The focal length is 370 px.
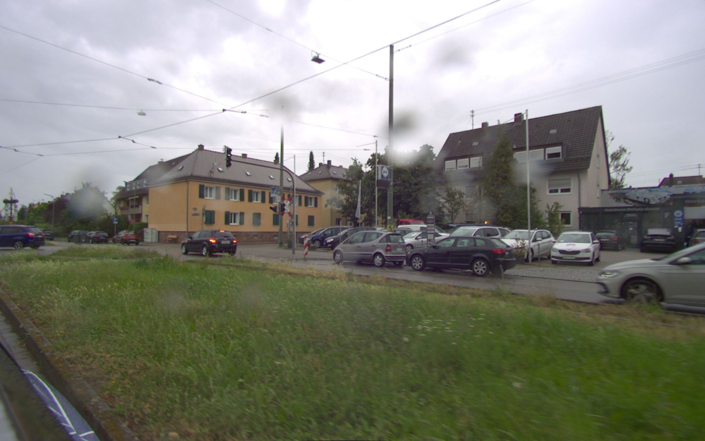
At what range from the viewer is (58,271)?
1000cm

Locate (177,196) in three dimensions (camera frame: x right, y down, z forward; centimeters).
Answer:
(-1858, -245, 4005)

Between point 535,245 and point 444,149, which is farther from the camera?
point 444,149

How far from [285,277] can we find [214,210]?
32.6 meters

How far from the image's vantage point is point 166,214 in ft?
137

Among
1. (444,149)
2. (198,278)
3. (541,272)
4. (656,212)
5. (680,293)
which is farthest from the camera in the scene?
(444,149)

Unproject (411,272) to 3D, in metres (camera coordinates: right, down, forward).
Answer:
(2.49, 2.00, 14.21)

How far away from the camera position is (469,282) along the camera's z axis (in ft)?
36.5

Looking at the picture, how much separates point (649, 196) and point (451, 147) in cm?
1997

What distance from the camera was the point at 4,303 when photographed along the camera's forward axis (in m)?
6.46

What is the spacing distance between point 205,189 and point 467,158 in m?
28.7

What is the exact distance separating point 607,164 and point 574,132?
8.20m

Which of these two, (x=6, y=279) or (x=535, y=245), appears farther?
(x=535, y=245)

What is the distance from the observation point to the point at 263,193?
45.4 meters

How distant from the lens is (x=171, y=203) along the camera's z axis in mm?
40931

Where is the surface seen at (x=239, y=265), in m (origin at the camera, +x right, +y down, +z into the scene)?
(-4.03, 1.67, 13.80)

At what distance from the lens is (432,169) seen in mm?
36594

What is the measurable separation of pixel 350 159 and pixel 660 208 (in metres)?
39.1

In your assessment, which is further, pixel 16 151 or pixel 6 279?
pixel 16 151

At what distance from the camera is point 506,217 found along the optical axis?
33224mm

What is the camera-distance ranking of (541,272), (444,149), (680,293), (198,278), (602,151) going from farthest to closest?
(444,149) > (602,151) > (541,272) > (198,278) > (680,293)

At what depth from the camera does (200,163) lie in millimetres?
42196

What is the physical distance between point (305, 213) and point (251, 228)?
361 inches
